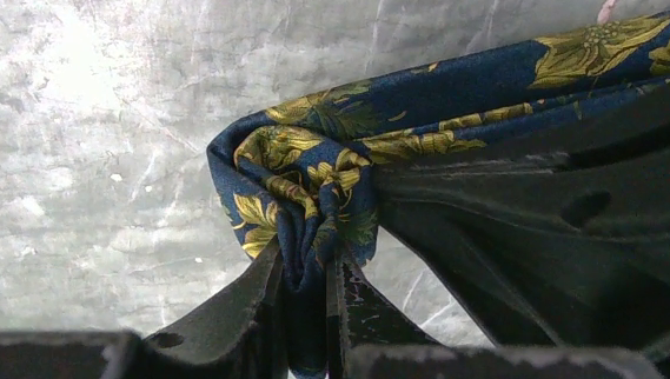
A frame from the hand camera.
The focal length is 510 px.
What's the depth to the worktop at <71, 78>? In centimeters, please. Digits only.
15.3

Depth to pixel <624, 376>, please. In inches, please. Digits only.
1.3

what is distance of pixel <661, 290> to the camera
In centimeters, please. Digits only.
9.4

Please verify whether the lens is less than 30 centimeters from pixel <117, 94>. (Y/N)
Y

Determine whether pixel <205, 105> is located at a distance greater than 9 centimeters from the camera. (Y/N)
Y

